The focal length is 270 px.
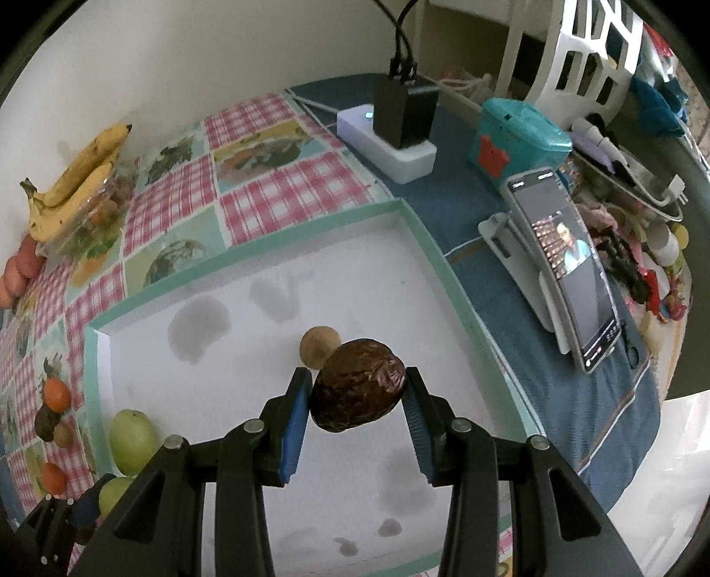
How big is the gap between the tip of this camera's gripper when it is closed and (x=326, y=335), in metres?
0.035

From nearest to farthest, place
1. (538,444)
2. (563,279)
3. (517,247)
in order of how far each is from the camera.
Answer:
(538,444), (563,279), (517,247)

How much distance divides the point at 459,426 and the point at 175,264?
0.239 m

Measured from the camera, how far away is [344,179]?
223 mm

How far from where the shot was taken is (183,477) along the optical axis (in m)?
0.052

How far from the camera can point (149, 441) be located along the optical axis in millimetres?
128

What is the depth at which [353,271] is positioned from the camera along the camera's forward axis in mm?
195

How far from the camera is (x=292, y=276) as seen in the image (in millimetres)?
194

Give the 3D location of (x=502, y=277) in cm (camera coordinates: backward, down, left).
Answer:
(-19.3, -2.2, -11.8)

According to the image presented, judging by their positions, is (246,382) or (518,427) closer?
(518,427)

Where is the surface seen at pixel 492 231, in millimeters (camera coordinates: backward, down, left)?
(-207, -63, -119)

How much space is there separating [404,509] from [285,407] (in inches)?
4.60

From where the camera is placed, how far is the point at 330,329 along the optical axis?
0.516ft

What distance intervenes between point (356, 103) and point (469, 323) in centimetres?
33.3

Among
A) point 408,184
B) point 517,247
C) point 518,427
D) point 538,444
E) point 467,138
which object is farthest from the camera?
point 467,138

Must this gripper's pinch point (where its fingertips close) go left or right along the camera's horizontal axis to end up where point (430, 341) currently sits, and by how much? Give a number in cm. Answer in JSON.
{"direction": "right", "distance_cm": 4.9}

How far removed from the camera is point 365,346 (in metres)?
0.106

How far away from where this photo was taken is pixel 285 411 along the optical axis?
81 millimetres

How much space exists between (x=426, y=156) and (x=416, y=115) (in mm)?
44

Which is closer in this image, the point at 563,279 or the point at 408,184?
the point at 563,279

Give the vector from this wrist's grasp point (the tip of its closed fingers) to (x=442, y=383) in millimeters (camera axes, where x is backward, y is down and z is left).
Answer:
(-33, 14, -56)

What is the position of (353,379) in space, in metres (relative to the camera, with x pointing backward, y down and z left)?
(-0.097, 0.027, 0.000)

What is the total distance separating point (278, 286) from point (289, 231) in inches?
1.61

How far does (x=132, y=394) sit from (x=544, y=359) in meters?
0.324

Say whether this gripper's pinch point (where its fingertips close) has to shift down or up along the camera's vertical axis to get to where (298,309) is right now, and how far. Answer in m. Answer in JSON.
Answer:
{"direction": "up", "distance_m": 0.034}

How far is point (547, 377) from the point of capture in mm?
159

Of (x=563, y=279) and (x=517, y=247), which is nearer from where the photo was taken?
(x=563, y=279)
